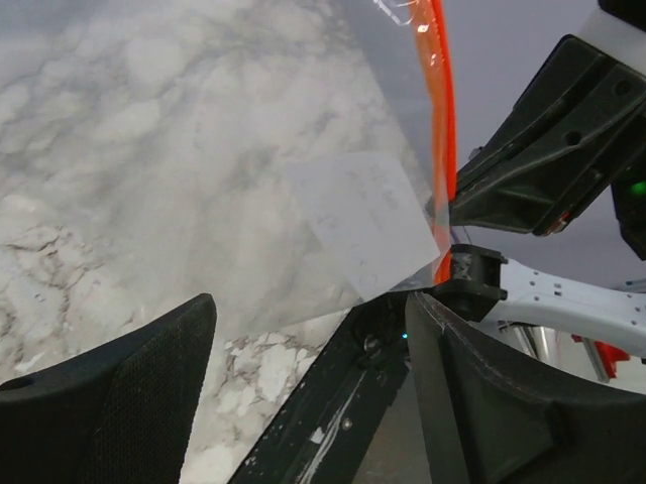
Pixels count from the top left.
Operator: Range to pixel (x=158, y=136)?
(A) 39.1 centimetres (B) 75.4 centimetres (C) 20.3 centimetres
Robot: A
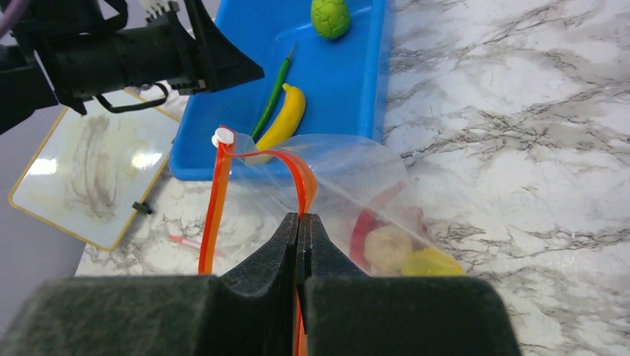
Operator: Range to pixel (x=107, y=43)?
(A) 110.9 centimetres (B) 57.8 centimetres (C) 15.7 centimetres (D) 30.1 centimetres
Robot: D
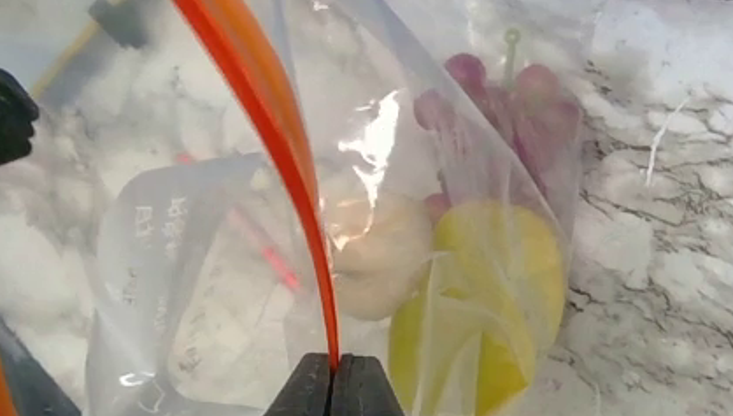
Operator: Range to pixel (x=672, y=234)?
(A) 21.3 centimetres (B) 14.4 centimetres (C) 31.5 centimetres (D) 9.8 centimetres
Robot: C
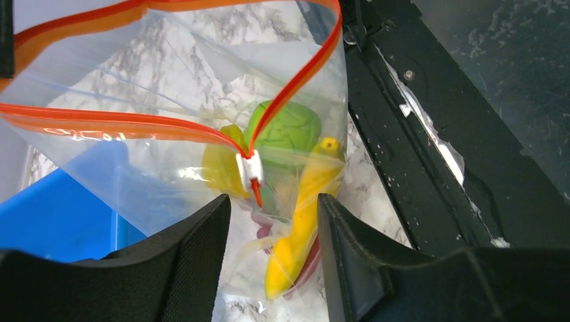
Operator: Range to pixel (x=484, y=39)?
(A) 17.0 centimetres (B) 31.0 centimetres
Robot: B
